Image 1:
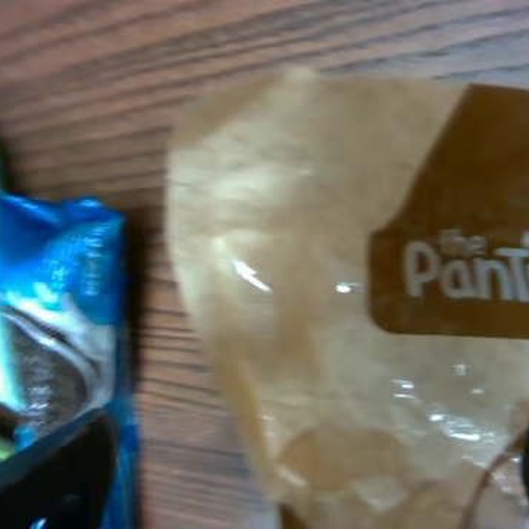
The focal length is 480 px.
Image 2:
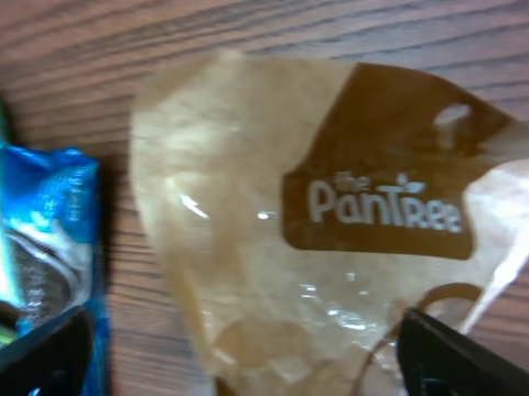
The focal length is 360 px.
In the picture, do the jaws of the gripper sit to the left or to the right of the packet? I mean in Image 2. left
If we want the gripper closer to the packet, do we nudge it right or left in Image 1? right
